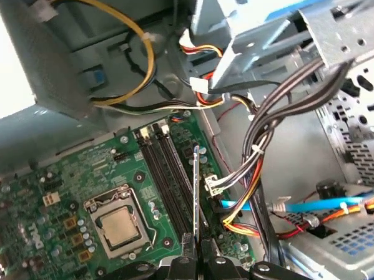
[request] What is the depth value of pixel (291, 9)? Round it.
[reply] 13 cm.
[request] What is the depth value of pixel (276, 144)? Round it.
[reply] 29 cm.
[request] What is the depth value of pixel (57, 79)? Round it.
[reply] 17 cm.
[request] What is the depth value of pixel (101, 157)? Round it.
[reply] 26 cm.
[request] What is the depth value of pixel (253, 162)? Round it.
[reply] 22 cm.
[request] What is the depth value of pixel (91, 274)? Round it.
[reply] 25 cm.
